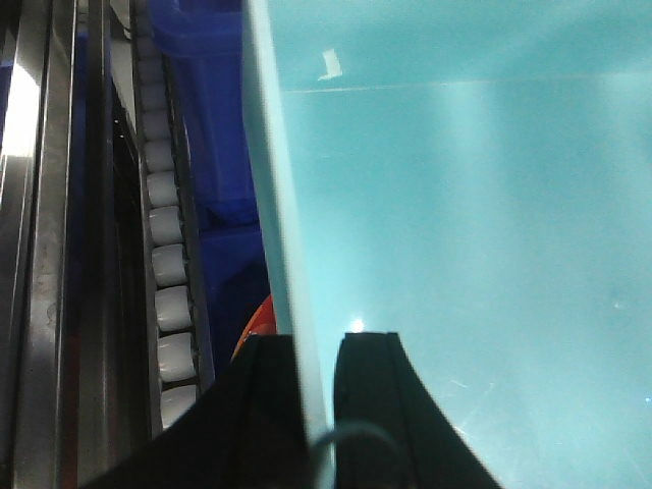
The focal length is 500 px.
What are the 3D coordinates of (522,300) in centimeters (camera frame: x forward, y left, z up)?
(21.8, -9.0, -3.4)

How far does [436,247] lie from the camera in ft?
0.715

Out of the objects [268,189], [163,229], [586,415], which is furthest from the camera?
[163,229]

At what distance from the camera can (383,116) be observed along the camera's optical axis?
0.764ft

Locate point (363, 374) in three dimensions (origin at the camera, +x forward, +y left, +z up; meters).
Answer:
(0.091, -0.009, -0.028)

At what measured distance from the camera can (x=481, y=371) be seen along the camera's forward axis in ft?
0.677

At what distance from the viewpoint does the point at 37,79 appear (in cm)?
43.8

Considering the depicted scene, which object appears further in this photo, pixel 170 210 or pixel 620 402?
pixel 170 210

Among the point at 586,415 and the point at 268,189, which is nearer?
the point at 268,189

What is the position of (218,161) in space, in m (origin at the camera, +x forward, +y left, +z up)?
(0.391, 0.074, 0.047)

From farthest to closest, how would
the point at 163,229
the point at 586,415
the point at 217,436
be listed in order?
the point at 163,229
the point at 586,415
the point at 217,436

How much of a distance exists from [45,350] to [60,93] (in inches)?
9.08

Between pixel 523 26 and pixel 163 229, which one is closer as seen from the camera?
pixel 523 26

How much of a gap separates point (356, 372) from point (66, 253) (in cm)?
31.8

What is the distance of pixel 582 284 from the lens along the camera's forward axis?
0.741ft

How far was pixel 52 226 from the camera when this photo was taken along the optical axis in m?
0.361

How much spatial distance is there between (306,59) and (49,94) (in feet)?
1.034

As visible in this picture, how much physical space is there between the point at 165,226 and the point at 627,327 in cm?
31.0

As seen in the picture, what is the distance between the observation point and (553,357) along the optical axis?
215mm

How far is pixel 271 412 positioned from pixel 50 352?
0.285m

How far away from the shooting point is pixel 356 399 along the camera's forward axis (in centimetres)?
8.4

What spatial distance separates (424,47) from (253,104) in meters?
0.107

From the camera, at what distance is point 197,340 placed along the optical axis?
0.351 metres
